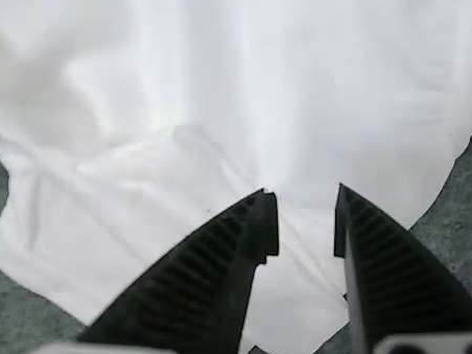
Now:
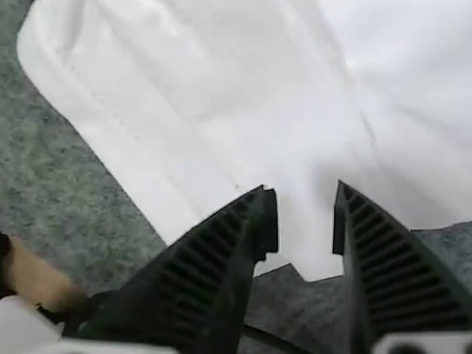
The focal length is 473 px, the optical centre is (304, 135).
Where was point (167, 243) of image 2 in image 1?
hidden
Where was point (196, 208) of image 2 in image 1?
hidden
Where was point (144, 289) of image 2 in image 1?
on the gripper
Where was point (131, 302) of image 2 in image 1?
on the gripper
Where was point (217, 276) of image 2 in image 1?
on the gripper
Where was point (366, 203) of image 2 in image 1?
on the gripper
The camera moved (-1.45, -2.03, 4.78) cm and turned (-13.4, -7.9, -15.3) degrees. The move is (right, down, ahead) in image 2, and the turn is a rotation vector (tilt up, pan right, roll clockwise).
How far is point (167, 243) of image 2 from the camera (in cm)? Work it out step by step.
Same point in image 1: hidden, so can't triangulate
Depth ≈ 16.4 cm
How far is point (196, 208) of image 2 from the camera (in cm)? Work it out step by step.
Same point in image 1: hidden, so can't triangulate
Depth ≈ 15.9 cm
